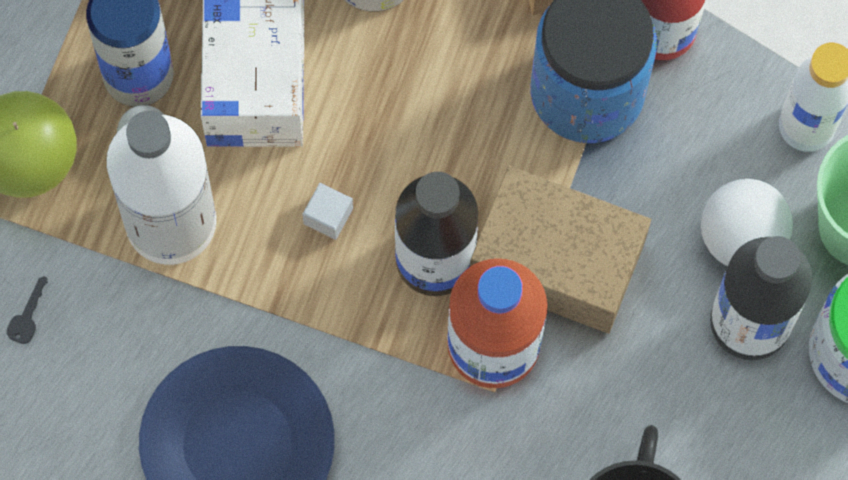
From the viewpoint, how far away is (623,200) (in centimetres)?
221.6

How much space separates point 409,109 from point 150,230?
236mm

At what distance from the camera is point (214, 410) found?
2163 mm

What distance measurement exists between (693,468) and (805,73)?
29.7 centimetres

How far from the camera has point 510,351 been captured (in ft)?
6.80

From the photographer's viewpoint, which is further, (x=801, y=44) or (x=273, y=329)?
(x=801, y=44)

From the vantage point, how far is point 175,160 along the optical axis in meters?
2.04

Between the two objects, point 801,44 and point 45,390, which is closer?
point 45,390

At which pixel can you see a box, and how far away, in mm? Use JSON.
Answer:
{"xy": [565, 245], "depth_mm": 2143}

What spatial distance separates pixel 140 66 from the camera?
214.8 cm

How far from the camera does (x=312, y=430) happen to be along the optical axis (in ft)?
7.06

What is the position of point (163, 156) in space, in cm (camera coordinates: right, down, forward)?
(-17.8, -5.7, 202.9)

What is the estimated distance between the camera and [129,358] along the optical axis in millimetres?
2178

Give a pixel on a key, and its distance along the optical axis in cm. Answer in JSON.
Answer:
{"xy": [25, 320], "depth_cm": 218.2}

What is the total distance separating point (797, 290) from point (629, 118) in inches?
8.47

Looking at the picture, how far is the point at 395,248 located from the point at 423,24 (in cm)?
19.1

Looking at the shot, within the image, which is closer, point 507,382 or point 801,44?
point 507,382

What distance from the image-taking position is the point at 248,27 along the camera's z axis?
2.17 meters

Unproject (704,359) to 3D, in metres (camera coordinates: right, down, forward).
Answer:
(0.206, 0.088, 2.181)
